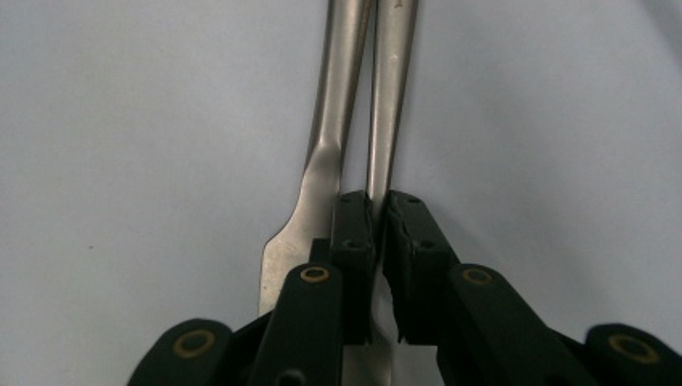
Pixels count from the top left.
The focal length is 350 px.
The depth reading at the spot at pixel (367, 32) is 9 cm.
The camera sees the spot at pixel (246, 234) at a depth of 11 cm.
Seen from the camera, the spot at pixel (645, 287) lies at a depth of 11 cm.
